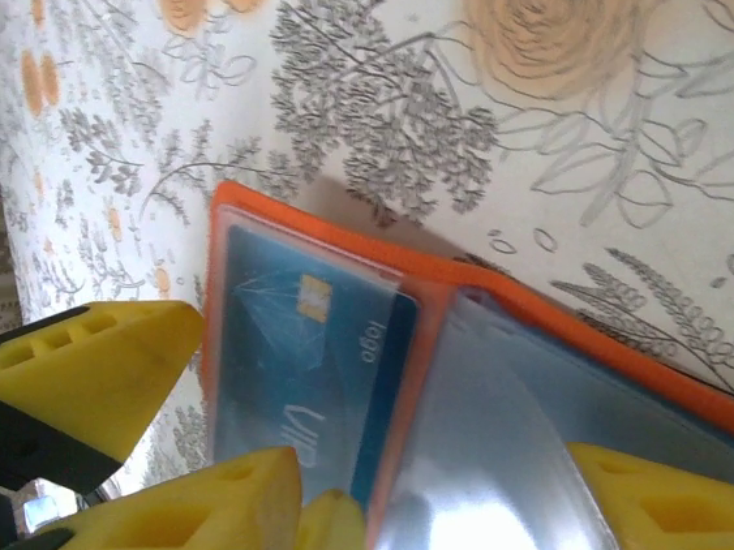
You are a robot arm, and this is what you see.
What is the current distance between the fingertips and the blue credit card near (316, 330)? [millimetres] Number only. 43
